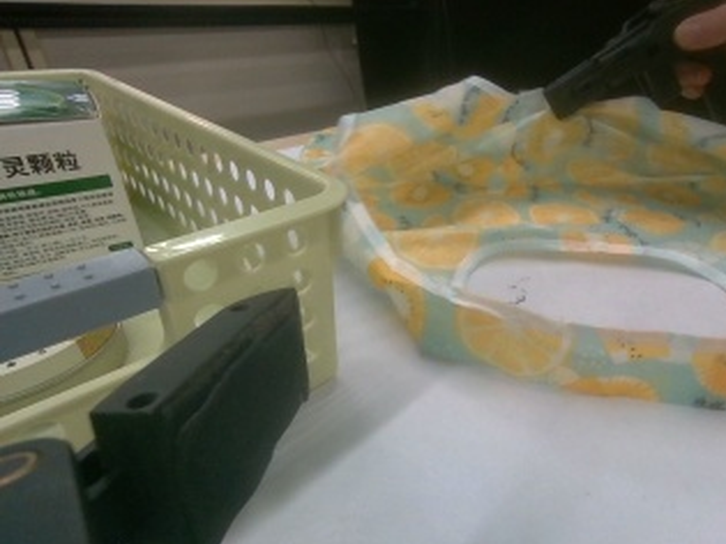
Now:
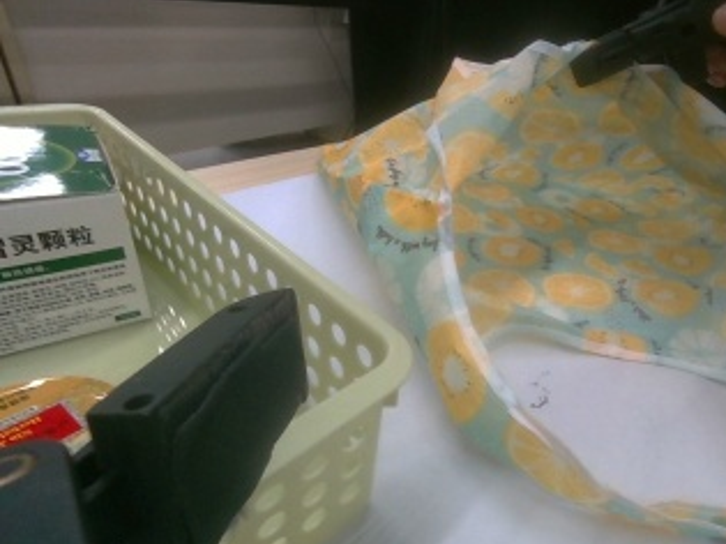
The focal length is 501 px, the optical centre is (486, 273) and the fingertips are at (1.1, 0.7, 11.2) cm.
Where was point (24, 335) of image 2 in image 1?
[23, 260]
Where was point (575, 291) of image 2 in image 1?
[560, 217]
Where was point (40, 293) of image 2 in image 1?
[34, 218]
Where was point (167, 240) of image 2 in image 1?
[154, 177]
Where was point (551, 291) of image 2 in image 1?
[537, 218]
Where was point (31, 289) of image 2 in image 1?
[25, 213]
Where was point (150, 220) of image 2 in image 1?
[141, 163]
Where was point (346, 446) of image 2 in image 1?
[300, 287]
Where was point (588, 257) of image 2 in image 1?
[576, 192]
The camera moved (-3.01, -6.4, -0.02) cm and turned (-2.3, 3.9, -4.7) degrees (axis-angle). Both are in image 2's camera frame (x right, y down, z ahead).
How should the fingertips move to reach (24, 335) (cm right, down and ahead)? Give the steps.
In image 1: (23, 260)
Lens distortion: small
Without the rotation = (23, 260) rotated by (2.3, -3.9, 4.7) degrees = (-43, 196)
Parallax in y = 196 − 335 = -139 px
Pixels from centre = 196 − 273 = -77 px
Depth = (focal length × move down − pixels from centre × move ahead) / parallax = (501 × (-6.4) − (-77) × (-0.02)) / (-139) = (-3206.4 − 1.54) / (-139) = -3207.94 / (-139) = 23.1 cm
Right of the camera ≈ -21.6 cm
Down from the camera ≈ 2.9 cm
From the fingertips = (right, down, depth) − fingertips = (-21.6, 2.9, 23.1) − (1.1, 0.7, 11.2) = (-22.7, 2.2, 11.9) cm
Would closing now pinch that exact spot? no
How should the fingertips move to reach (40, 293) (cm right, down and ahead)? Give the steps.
In image 1: (34, 218)
Lens distortion: small
Without the rotation = (34, 218) rotated by (2.3, -3.9, 4.7) degrees = (-28, 152)
Parallax in y = 152 − 293 = -141 px
Pixels from centre = 152 − 273 = -121 px
Depth = (focal length × move down − pixels from centre × move ahead) / parallax = (501 × (-6.4) − (-121) × (-0.02)) / (-141) = (-3206.4 − 2.42) / (-141) = -3208.82 / (-141) = 22.8 cm
Right of the camera ≈ -20.6 cm
Down from the camera ≈ 1.0 cm
From the fingertips = (right, down, depth) − fingertips = (-20.6, 1.0, 22.8) − (1.1, 0.7, 11.2) = (-21.7, 0.3, 11.6) cm
Would closing now pinch that exact spot? no
